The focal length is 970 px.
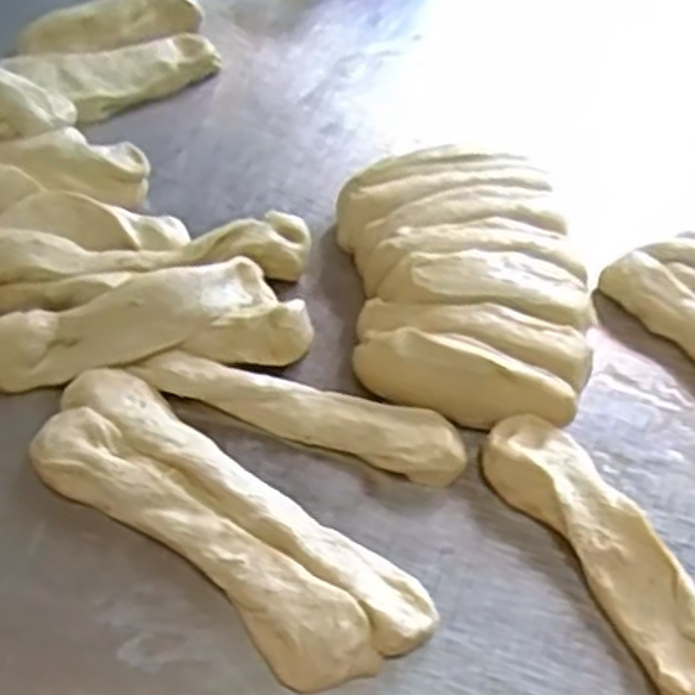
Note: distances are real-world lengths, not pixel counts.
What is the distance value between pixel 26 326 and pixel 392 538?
0.683 feet

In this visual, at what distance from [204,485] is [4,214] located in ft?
0.662

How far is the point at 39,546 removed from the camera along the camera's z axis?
16.62 inches

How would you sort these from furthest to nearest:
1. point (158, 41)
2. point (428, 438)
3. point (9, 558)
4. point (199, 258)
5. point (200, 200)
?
point (158, 41) > point (200, 200) > point (199, 258) > point (428, 438) > point (9, 558)

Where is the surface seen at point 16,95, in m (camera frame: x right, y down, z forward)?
(-0.189, -0.141, 0.562)

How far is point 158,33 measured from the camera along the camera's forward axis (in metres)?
0.676

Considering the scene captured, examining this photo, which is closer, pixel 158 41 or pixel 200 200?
pixel 200 200

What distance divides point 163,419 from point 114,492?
48 millimetres

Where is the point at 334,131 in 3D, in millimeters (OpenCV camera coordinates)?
(-11, -131, 645)

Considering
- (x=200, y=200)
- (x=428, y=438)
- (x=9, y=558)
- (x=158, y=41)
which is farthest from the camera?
(x=158, y=41)

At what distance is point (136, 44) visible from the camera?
2.151 ft

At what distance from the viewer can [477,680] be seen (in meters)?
0.411

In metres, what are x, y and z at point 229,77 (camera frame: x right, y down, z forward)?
(-0.079, -0.171, 0.663)

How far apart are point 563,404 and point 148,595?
8.73 inches

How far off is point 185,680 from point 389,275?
0.237 meters

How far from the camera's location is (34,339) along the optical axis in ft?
1.559

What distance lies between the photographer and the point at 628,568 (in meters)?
0.443

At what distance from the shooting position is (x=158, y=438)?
0.451 metres

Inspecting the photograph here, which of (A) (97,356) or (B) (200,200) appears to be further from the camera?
(B) (200,200)

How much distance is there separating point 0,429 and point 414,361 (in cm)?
20.7

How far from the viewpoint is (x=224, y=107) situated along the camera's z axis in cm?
64.5

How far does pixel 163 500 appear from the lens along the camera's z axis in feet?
1.426

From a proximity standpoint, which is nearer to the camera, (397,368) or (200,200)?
(397,368)
